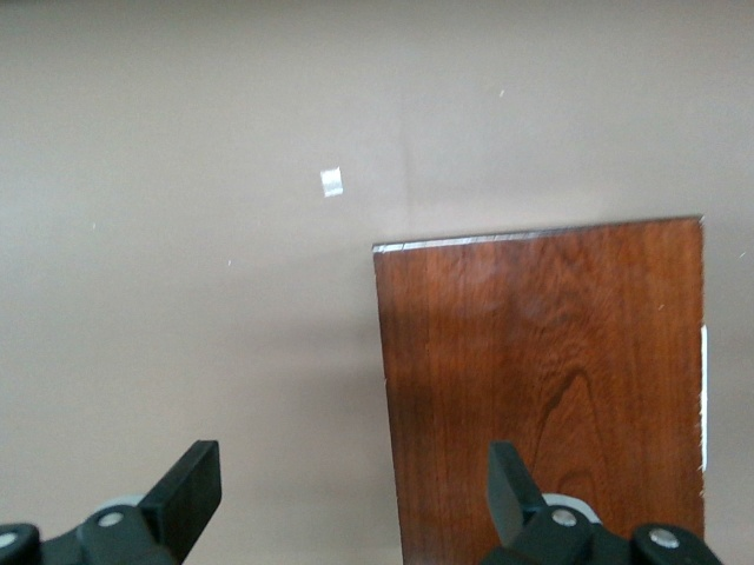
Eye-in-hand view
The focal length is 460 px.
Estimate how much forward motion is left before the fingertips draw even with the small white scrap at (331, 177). 16.2 in
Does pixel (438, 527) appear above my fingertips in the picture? No
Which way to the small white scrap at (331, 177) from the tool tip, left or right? Left
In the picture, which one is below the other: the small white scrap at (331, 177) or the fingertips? The fingertips
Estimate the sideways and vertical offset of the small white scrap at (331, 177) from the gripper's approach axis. 2.0 in left; 6.4 in up
